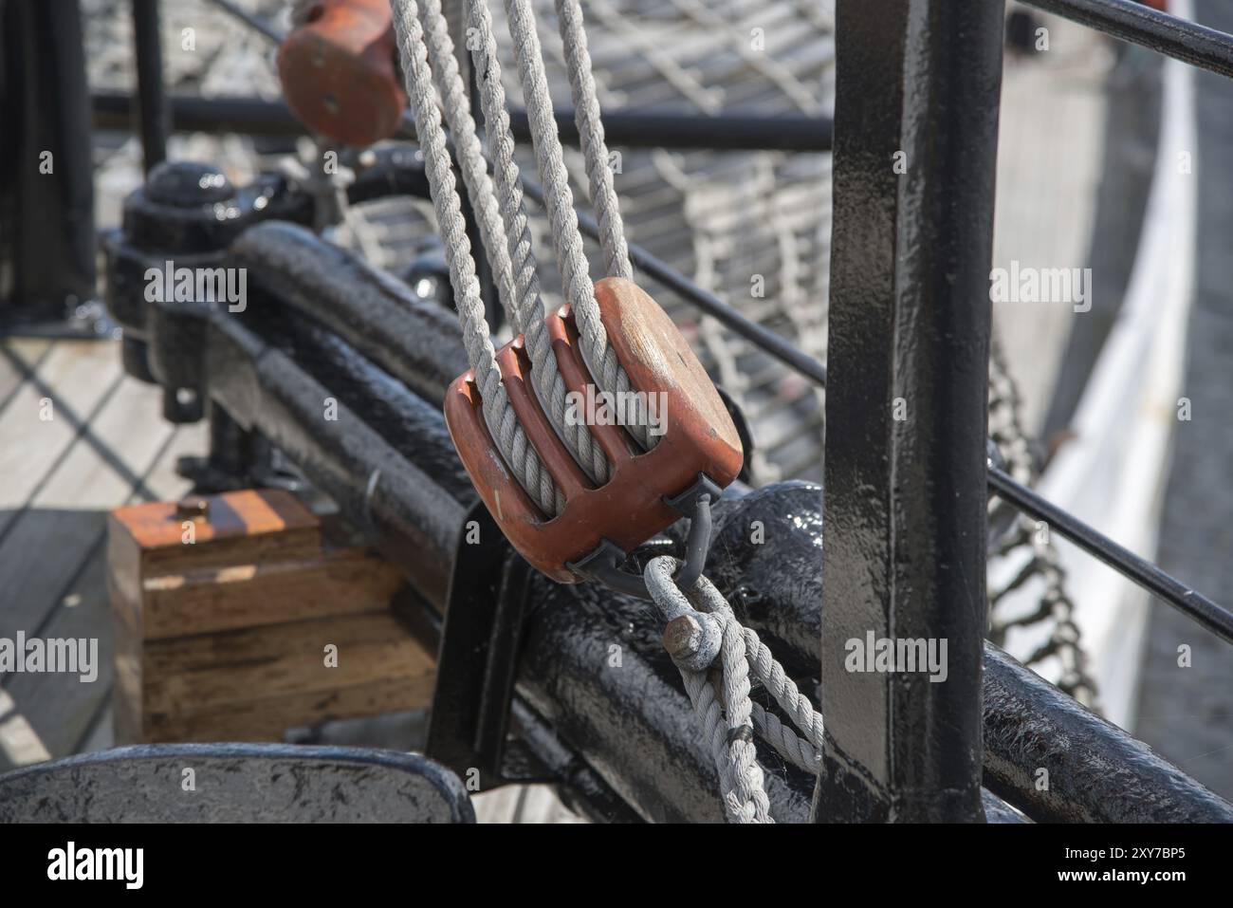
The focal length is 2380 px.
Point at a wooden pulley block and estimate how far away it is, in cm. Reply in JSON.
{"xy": [630, 465], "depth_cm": 168.7}
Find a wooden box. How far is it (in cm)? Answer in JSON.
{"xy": [250, 623], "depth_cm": 276.8}
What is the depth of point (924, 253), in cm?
146.4
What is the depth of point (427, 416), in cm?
267.3
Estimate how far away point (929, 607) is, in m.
1.519
